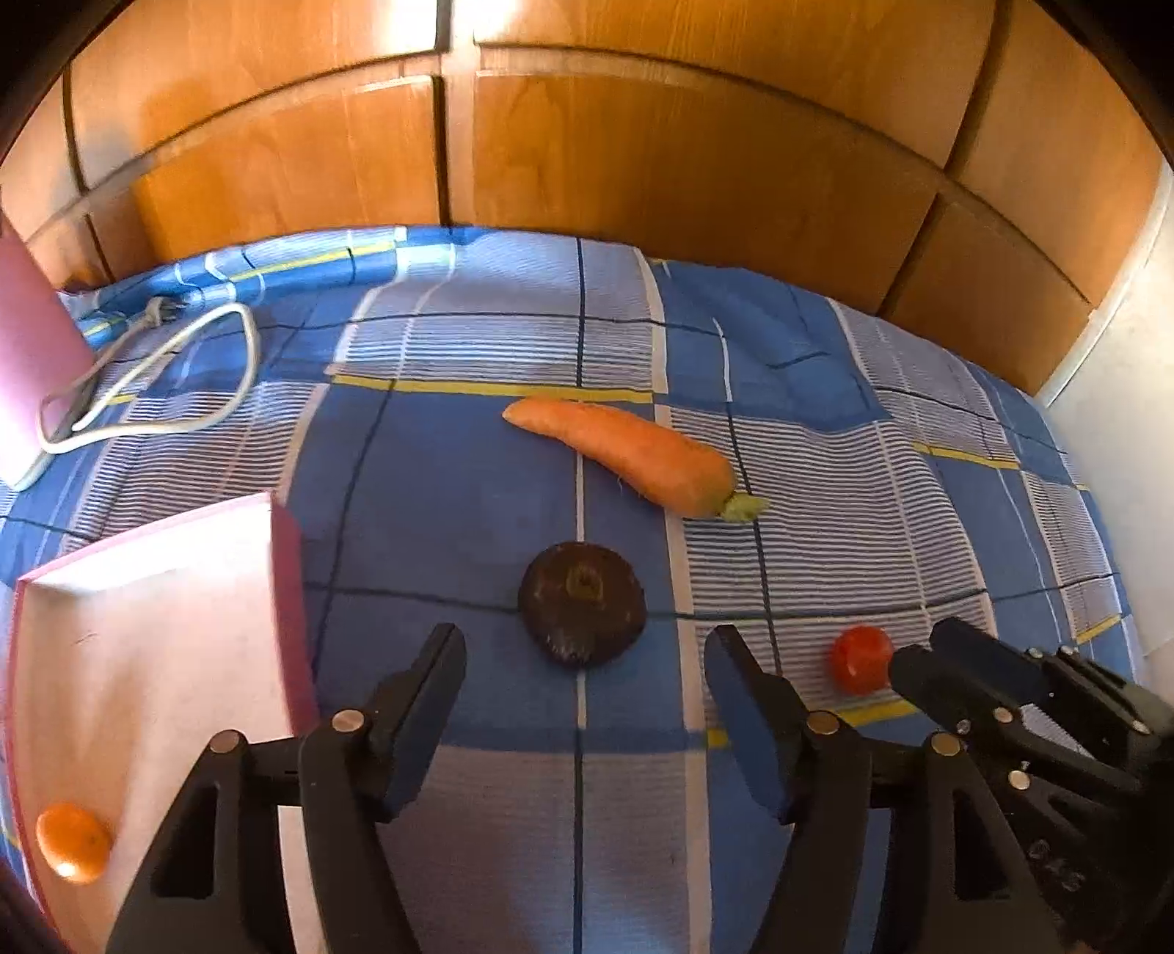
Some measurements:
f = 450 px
- Measured side to side, is the carrot larger than 5 centimeters? Answer yes or no.
= no
- What's the real length of the carrot, longest dimension in cm?
= 11.1
- I'm about to grab the dark fruit at (580, 597). How wide is it in cm?
= 3.9
- Need depth of the carrot from the camera. Measure in cm.
= 17.2
- the depth at the dark fruit at (580, 597) in cm?
= 14.1
